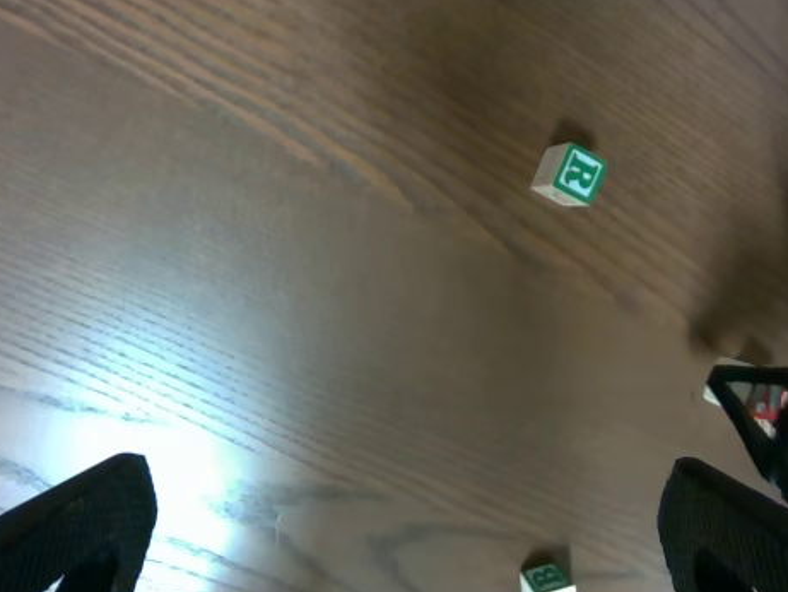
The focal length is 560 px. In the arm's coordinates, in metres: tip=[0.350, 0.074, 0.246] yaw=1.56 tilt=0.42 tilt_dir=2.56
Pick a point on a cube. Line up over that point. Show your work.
Cube: pixel (571, 175)
Where the gripper would land: (301, 300)
Gap right in the image ≈ 0.161 m
Gap up in the image ≈ 0.079 m
Image right, in the arm's axes = (cos(yaw), sin(yaw)) = (cos(1.56), sin(1.56)) = (0.011, 1.000)
Image up, in the arm's axes = (-sin(yaw), cos(yaw)) = (-1.000, 0.011)
Move = gap right × image right + gap up × image up = 0.161 × (0.011, 1.000) + 0.079 × (-1.000, 0.011) = (-0.077, 0.162) m
Target = tip + move = (0.350, 0.074) + (-0.077, 0.162) = (0.273, 0.236) m
Distance to move = √((-0.077)² + 0.162²) = 0.179 m
Lined up to begin with (within 0.02 m)? 0.179 ≥ 0.02, so no
